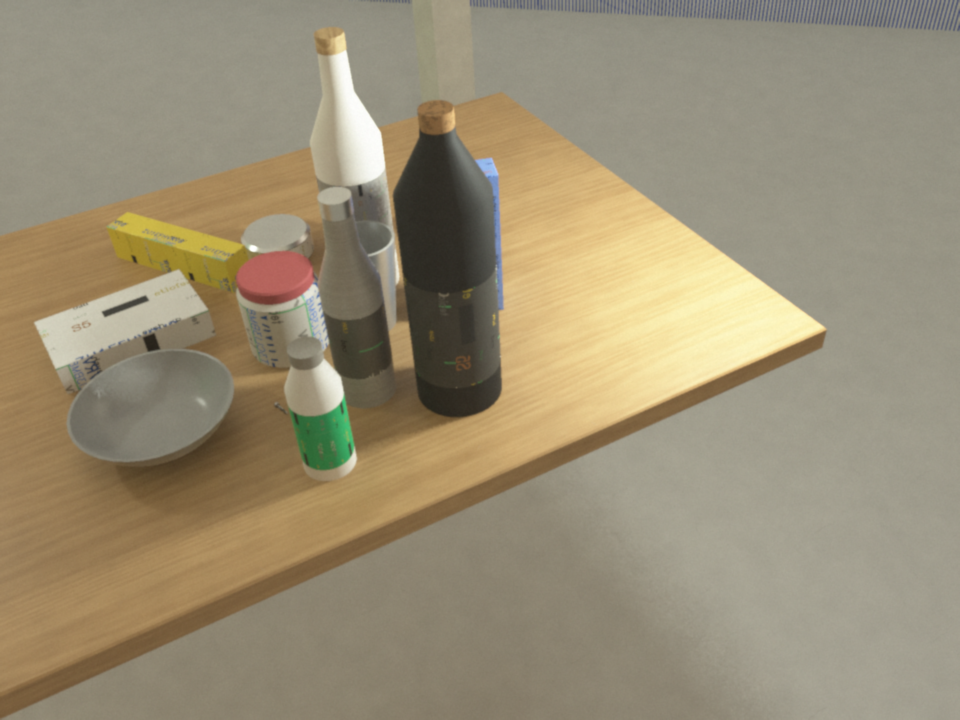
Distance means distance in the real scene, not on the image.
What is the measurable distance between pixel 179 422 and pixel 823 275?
1959 mm

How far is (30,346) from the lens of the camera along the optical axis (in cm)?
105.2

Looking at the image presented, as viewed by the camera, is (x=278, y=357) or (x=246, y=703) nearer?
(x=278, y=357)

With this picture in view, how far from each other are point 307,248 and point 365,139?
21.6 cm

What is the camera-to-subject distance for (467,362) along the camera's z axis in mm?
885

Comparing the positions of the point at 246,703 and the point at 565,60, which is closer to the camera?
the point at 246,703

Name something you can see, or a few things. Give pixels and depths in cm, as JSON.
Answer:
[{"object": "can", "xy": [278, 236], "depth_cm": 113.5}, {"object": "box", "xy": [178, 250], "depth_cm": 110.9}]

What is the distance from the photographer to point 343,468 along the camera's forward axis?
2.863 feet

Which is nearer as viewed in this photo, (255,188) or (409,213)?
(409,213)

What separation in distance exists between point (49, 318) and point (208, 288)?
0.590 ft

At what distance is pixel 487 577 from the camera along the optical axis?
1781 mm

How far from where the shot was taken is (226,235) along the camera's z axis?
1.208 metres

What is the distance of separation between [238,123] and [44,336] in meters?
2.467

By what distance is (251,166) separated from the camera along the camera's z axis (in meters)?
1.344

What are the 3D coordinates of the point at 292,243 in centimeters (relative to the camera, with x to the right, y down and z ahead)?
(-22.6, -14.1, 112.3)

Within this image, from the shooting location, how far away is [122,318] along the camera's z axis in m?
1.021

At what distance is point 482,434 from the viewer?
911mm

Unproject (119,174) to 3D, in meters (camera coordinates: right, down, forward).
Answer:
(-1.186, -0.610, 3.060)
